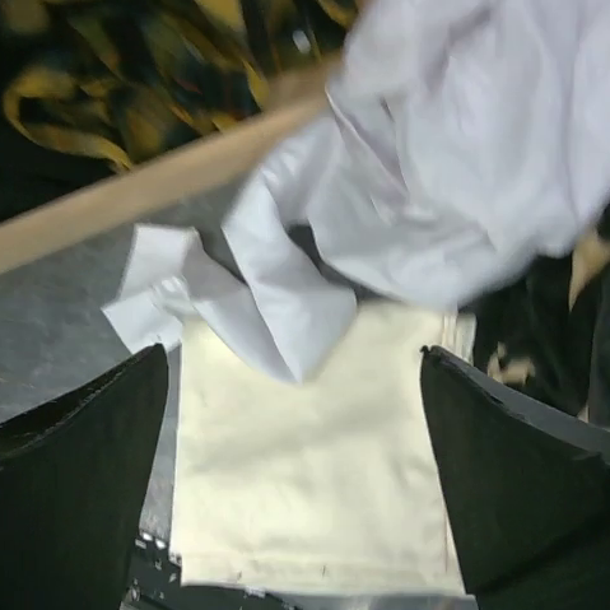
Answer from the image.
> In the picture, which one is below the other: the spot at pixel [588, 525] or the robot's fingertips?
The spot at pixel [588, 525] appears below the robot's fingertips in the picture.
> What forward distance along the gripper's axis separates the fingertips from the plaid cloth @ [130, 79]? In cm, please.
It's 29.7 cm.
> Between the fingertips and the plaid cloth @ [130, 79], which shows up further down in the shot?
In the shot, the fingertips appear further down.
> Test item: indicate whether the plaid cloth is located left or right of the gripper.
Left for the plaid cloth.
